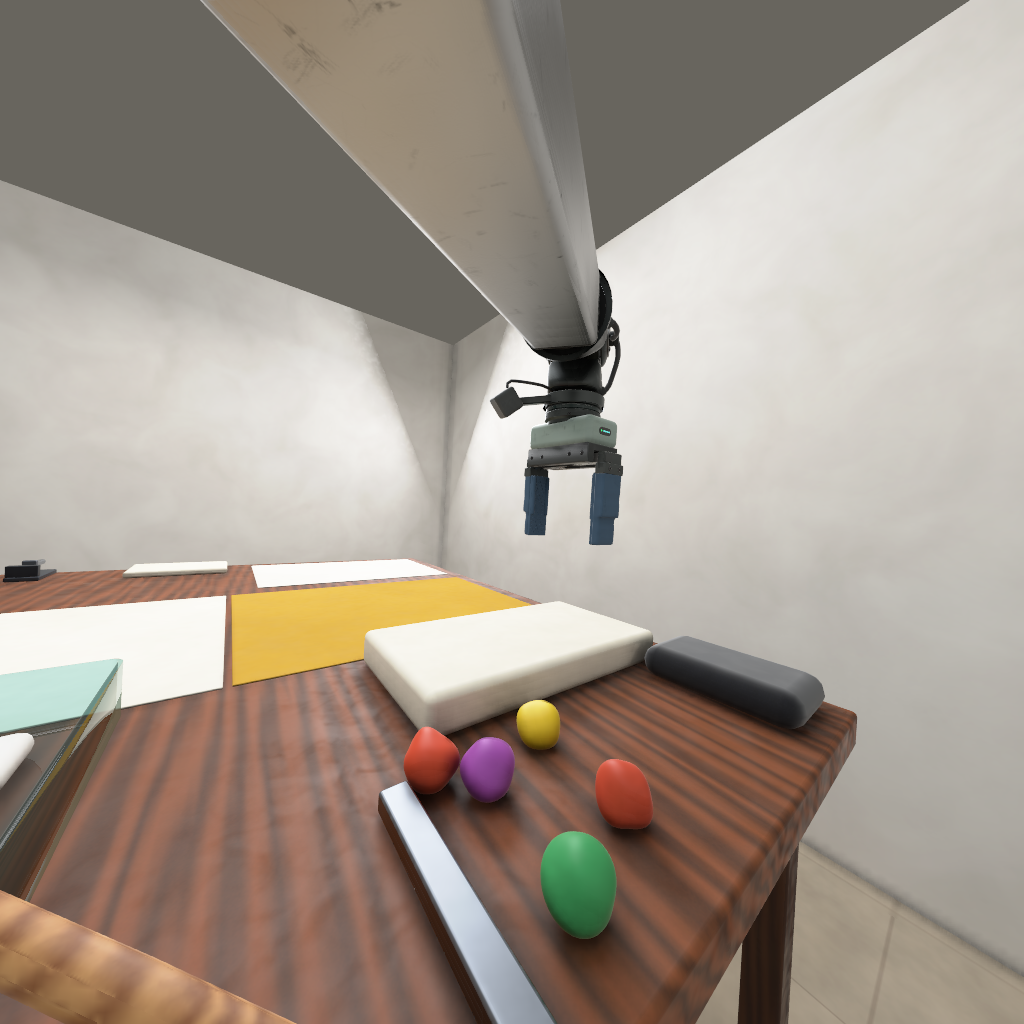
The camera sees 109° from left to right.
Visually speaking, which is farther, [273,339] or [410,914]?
[273,339]

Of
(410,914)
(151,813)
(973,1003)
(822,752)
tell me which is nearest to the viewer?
(410,914)

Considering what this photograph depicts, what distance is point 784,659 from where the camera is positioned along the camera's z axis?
1.203 meters

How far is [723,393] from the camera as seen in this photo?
138.7 centimetres

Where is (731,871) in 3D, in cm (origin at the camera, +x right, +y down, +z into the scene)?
(16.5, 27.0, 27.2)

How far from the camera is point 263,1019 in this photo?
0.143 m

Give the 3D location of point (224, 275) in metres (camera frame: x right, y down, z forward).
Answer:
(-1.735, -1.427, 2.186)

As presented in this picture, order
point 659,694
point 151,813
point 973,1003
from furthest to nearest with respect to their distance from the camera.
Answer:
point 973,1003, point 659,694, point 151,813

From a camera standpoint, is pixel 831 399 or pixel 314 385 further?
pixel 314 385

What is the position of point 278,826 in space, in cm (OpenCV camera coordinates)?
(-18.6, 25.1, 28.9)

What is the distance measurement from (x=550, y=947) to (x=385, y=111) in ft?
1.285

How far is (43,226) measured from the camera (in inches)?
69.39

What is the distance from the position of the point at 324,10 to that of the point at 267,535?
278.9 cm

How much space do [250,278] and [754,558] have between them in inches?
123.34

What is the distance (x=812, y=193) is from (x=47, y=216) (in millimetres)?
3334

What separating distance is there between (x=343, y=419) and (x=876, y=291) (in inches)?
109.15

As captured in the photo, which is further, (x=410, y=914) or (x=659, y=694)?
(x=659, y=694)

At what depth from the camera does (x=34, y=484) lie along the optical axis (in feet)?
5.827

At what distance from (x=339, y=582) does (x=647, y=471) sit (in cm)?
131.6

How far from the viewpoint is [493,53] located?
0.080 m

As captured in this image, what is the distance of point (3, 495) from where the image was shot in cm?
172.1

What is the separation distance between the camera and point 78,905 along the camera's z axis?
0.227m

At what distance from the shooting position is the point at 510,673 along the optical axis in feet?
1.529
